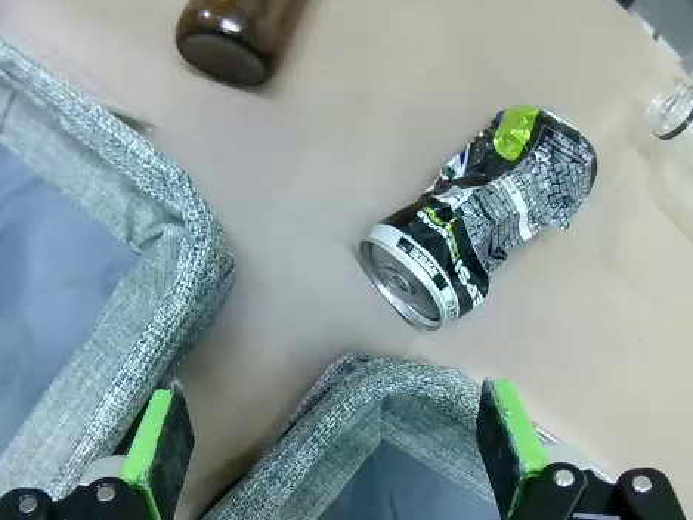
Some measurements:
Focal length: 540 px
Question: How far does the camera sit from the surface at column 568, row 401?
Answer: 28.3 cm

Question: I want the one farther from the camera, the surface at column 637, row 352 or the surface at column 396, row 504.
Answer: the surface at column 637, row 352

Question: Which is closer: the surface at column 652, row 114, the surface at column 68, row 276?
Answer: the surface at column 68, row 276

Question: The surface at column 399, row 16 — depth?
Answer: 29.3 cm

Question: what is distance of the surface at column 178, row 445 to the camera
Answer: 13.3 cm

